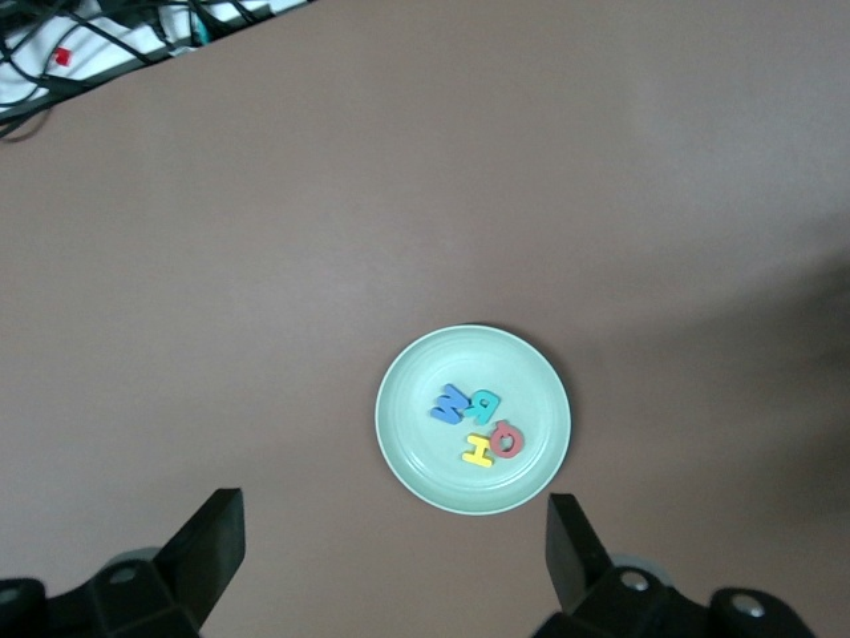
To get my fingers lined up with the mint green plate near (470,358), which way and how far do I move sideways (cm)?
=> 5.3cm to the right to line up with the mint green plate near (470,358).
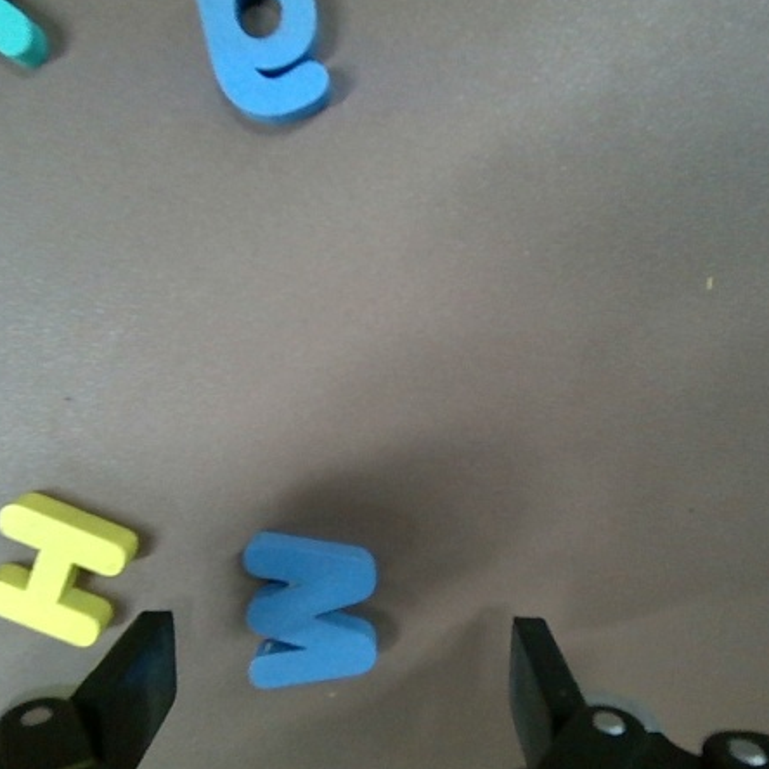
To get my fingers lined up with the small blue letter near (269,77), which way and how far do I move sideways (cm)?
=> 1.4cm to the left to line up with the small blue letter near (269,77).
